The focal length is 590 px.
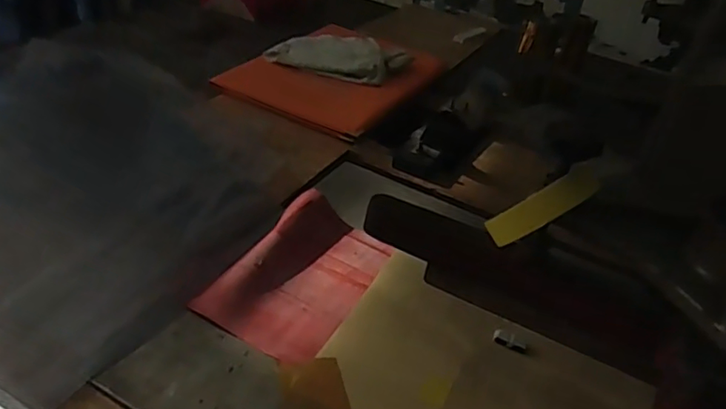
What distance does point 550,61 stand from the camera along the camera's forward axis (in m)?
0.939

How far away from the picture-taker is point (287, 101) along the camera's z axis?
2.700ft

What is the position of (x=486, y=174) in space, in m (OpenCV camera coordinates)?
(0.160, -0.039, 0.763)

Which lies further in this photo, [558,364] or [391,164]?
[391,164]

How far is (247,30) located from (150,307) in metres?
0.784

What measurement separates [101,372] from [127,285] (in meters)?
0.078

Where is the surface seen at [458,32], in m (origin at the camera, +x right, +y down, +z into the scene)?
(0.198, -0.358, 1.222)

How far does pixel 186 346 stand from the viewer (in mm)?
471

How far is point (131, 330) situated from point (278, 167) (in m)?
0.278

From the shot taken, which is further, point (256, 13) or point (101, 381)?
point (256, 13)

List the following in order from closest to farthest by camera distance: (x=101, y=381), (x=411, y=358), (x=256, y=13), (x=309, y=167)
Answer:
(x=101, y=381), (x=411, y=358), (x=309, y=167), (x=256, y=13)

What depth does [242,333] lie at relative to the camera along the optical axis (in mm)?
488

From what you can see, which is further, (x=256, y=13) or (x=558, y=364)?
(x=256, y=13)

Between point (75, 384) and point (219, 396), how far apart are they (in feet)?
0.349

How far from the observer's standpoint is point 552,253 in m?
0.426

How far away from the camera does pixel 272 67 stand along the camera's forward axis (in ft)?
2.982

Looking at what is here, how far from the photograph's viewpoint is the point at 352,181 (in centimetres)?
70.8

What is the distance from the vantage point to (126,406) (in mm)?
421

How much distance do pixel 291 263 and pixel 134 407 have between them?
19.2 cm

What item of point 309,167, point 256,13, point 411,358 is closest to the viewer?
point 411,358

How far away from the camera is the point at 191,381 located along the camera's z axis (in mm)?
443

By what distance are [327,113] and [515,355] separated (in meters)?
0.437

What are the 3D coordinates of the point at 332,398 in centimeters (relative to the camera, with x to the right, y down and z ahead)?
(-2.3, 14.8, 44.7)
